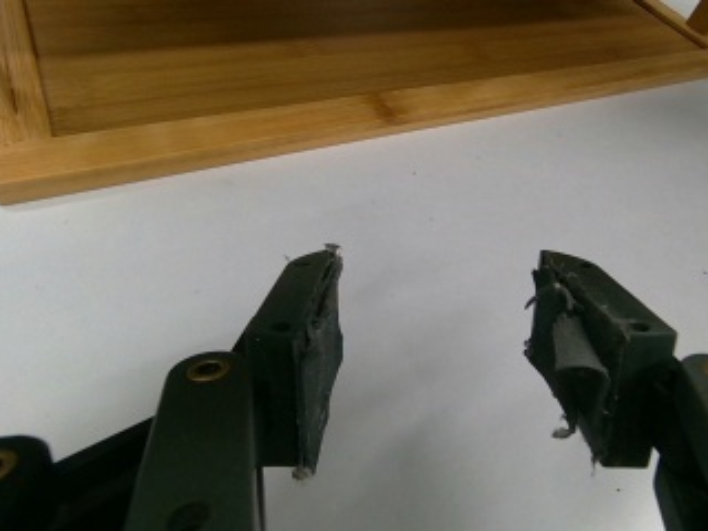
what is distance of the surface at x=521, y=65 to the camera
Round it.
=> Around 28cm
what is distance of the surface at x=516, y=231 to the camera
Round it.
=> Around 20cm
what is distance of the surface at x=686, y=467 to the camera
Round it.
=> Around 6cm
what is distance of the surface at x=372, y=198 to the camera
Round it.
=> Around 20cm
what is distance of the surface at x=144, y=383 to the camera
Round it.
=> Around 14cm
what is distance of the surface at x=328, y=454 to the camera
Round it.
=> Around 14cm
